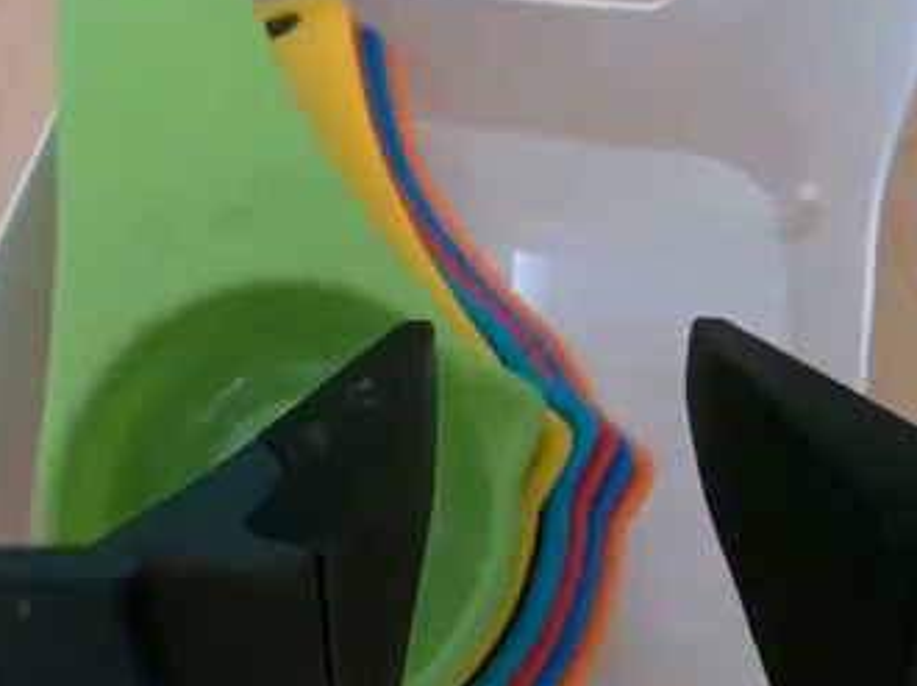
Query: The green measuring cup seen at [232, 279] is where the white basket seen at [657, 140] has to end up. Which way does it move, left or right?
Result: left
Query: If the robot picked up the white basket seen at [657, 140], which way would it have to carry it in the image to reach the green measuring cup seen at [232, 279], down or up?
Result: down
Query: To get to the white basket seen at [657, 140], which way along the depth axis does the green measuring cup seen at [232, 279] move, closer to the camera or farther from it?
Result: farther
